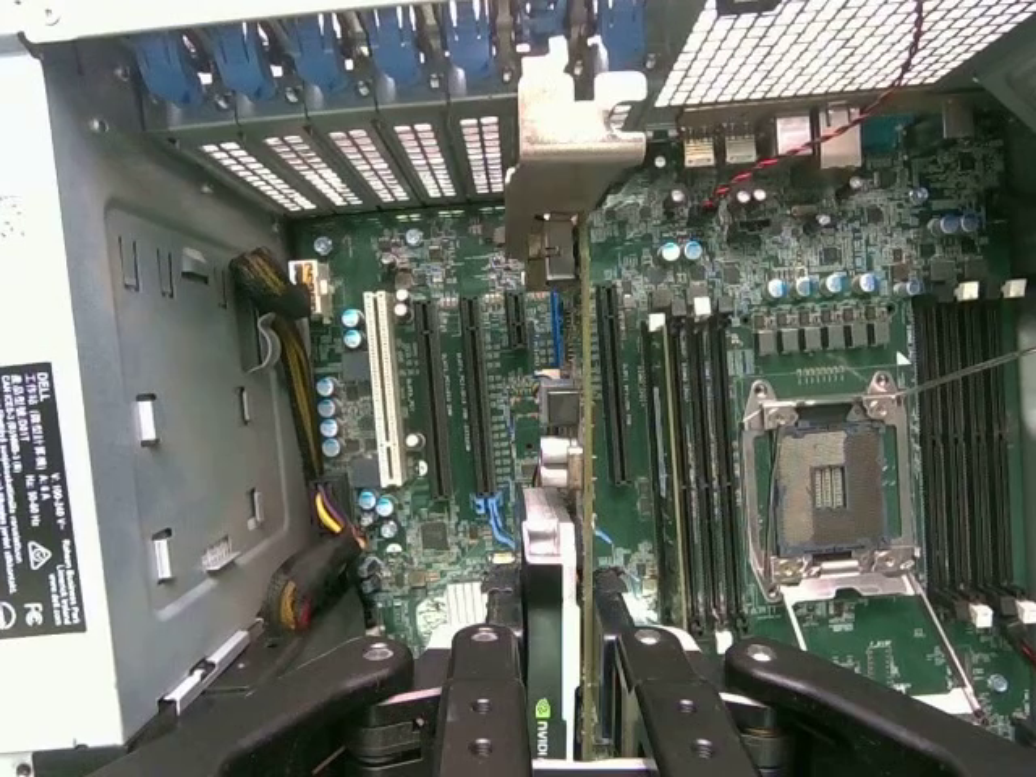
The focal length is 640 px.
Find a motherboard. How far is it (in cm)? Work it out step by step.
Pixel: (721, 505)
Edges: (322, 435), (1017, 423)
Size in the image = sqrt((1017 - 322)**2 + (435 - 423)**2) = 695 px
Actual size ~ 32.0 cm
Depth = focal length * actual size / size in the image = 640 * 32.0 / 695 = 29.5 cm
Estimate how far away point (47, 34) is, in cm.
14.1
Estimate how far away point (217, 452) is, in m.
0.213
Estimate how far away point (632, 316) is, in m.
0.290
